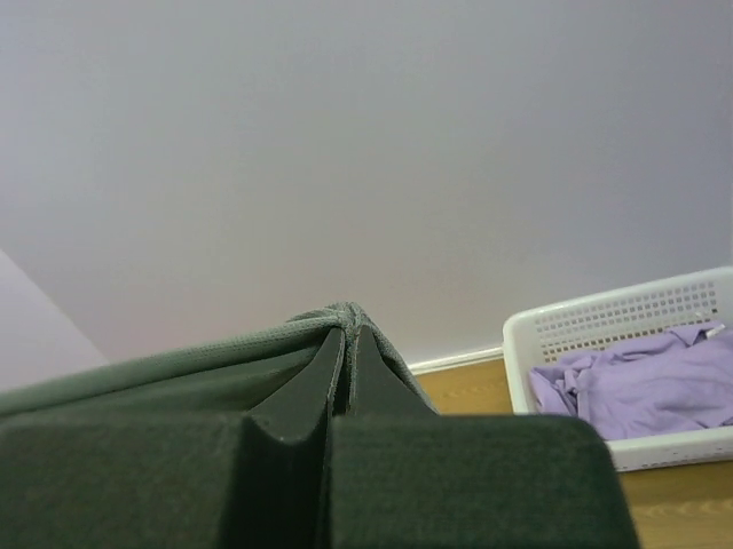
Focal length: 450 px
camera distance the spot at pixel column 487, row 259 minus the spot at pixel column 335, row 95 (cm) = 10.9
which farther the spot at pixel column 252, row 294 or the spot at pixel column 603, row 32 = spot at pixel column 252, row 294
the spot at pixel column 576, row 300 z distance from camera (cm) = 68.5
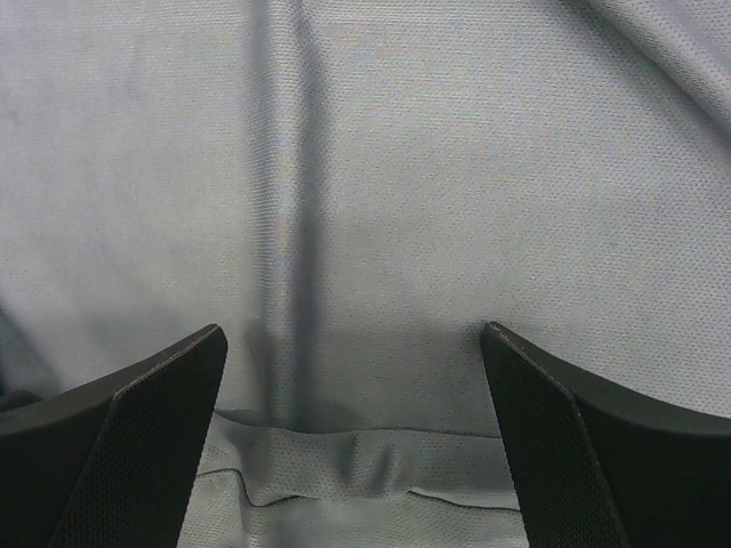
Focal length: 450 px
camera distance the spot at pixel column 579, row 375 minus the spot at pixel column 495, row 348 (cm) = -3.7
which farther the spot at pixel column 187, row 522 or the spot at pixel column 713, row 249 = spot at pixel column 187, row 522
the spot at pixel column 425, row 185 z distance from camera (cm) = 15.2
